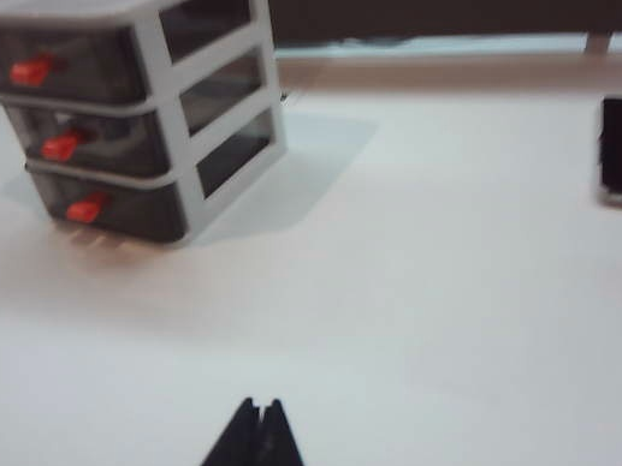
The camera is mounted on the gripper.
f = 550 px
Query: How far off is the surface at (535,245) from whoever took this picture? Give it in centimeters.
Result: Around 34 centimeters.
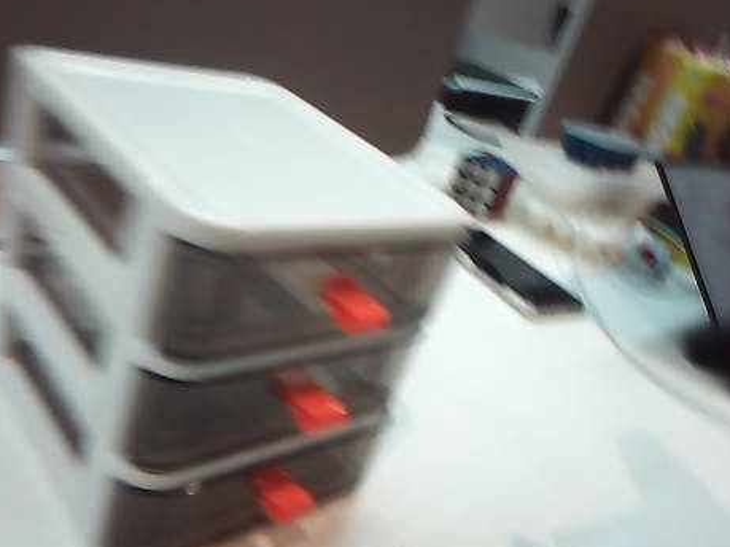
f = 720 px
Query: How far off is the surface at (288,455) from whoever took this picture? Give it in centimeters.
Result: Around 31 centimeters.
